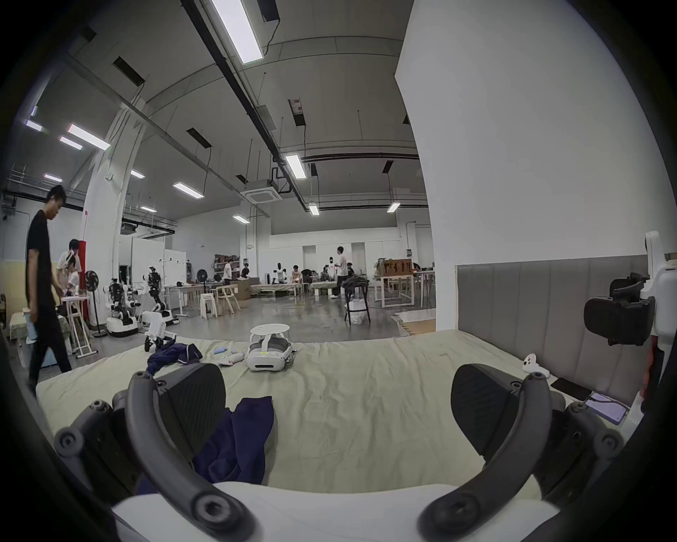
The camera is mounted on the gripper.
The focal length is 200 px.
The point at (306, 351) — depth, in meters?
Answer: 0.930 m
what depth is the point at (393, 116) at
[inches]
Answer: 181.4 in
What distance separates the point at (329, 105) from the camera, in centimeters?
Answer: 422.9 cm
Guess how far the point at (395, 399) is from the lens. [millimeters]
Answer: 497 mm
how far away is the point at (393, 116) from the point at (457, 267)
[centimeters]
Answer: 584.5 cm
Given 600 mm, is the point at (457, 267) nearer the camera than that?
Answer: nope
